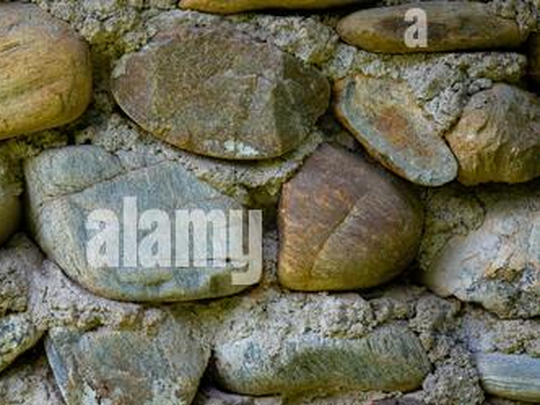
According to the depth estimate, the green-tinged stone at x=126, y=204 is 1.25 m from the camera.
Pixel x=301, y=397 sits 1.27 m from the camera.
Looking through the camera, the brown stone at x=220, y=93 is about 1.25 m away.
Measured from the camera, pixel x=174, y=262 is 1.25 m away.
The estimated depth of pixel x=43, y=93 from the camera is 1.22 m.
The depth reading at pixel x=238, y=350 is 1.26 m.
